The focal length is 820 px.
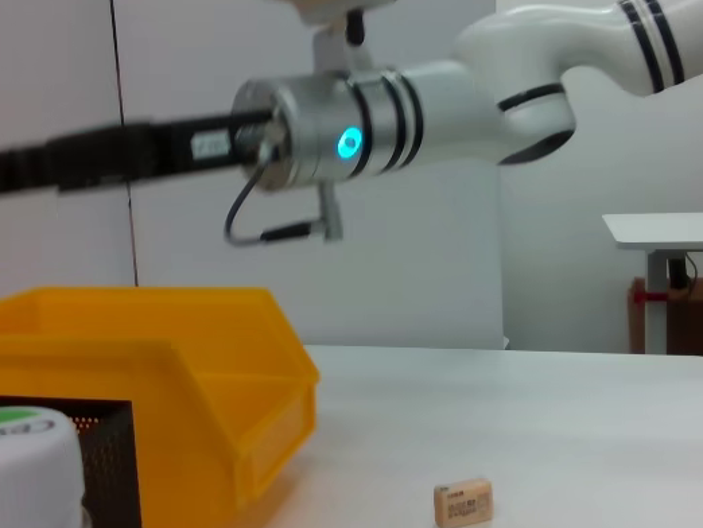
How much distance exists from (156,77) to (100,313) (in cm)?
38.2

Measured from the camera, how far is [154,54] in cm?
87.8

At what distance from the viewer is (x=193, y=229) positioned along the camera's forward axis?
0.902 m

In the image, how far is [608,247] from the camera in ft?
8.211

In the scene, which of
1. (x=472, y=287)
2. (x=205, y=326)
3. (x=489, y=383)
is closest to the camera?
(x=205, y=326)

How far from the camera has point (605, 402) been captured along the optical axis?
0.663 meters

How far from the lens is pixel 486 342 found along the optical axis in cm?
85.2

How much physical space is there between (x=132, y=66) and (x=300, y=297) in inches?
12.20

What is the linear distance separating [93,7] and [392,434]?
545 millimetres

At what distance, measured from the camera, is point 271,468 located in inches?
18.58

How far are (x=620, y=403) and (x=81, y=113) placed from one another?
57.4 centimetres

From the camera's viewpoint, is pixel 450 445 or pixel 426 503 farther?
pixel 450 445

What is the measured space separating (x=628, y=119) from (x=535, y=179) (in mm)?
313

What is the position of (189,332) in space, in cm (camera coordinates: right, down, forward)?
(-11.2, 4.7, 56.7)

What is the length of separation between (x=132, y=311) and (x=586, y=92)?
2.114 m

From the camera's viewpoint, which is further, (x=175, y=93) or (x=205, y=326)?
(x=175, y=93)

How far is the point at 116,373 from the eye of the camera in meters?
0.441

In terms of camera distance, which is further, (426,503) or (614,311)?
(614,311)

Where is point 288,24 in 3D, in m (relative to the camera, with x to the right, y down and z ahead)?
(-0.065, -0.247, 0.843)

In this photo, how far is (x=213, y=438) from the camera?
0.429 meters

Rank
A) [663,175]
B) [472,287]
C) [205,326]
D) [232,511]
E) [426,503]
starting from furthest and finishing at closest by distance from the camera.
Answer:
[663,175] > [472,287] > [205,326] > [426,503] > [232,511]

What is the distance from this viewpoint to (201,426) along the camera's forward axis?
0.430 m

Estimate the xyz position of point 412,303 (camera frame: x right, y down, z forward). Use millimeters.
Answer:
(64, 42, 863)
